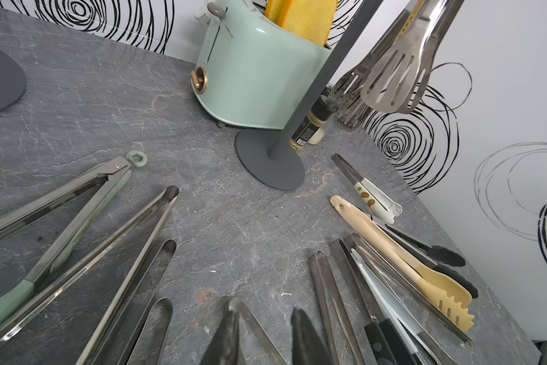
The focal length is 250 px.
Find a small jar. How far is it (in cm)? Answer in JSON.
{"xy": [322, 109], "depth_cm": 44.5}
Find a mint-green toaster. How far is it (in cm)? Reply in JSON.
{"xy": [259, 65], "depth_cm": 36.4}
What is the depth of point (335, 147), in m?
0.611
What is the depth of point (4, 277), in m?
0.189
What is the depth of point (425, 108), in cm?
71.1
